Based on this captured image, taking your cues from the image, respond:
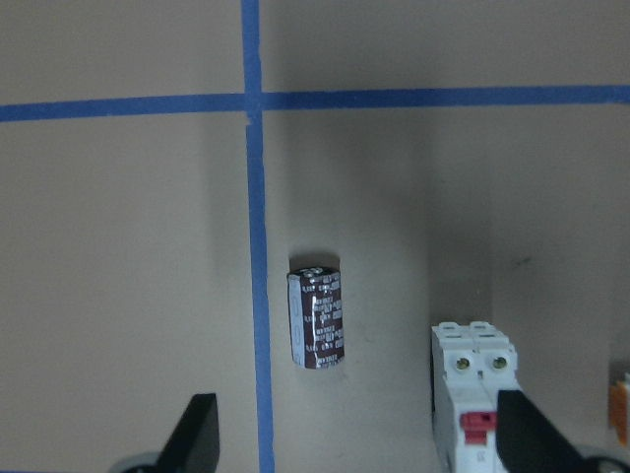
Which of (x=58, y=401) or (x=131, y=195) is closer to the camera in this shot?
(x=131, y=195)

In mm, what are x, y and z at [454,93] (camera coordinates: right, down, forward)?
(74, -78, 248)

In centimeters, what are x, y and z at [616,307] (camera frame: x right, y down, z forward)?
(16.8, 4.1, 25.7)

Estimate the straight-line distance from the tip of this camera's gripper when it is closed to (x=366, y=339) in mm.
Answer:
113

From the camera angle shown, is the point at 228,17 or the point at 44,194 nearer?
the point at 228,17

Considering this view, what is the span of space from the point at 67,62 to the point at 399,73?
191 millimetres

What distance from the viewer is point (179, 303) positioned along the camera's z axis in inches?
10.95

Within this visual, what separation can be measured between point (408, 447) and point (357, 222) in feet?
0.47

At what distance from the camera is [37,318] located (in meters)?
0.29

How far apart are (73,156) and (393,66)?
193mm

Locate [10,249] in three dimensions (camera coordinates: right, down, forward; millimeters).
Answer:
(-192, 9, 282)

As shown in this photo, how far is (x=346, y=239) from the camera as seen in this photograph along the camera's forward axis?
0.27 metres

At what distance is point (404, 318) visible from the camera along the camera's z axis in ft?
0.88

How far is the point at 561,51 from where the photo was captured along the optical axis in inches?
9.49

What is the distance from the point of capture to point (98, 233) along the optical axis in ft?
0.90

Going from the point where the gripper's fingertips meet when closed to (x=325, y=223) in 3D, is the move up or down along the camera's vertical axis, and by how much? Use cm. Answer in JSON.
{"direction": "up", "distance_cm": 6.6}

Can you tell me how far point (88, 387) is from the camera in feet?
0.95

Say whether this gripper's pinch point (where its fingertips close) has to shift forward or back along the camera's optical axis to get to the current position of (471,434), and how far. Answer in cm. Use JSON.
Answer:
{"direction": "forward", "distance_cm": 4.3}

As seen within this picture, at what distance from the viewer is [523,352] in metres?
0.27

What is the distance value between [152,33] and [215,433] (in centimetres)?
21.9

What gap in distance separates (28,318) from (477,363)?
0.27 metres

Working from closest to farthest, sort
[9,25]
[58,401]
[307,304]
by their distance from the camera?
[307,304]
[9,25]
[58,401]

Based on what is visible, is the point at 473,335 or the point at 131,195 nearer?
the point at 473,335

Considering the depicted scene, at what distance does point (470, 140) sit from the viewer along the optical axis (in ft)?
0.82

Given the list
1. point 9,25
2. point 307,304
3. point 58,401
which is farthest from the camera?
point 58,401

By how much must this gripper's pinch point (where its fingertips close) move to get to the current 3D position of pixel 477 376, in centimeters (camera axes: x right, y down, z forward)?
(6.7, 1.2, 6.6)

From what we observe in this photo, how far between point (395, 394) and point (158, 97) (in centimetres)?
22.4
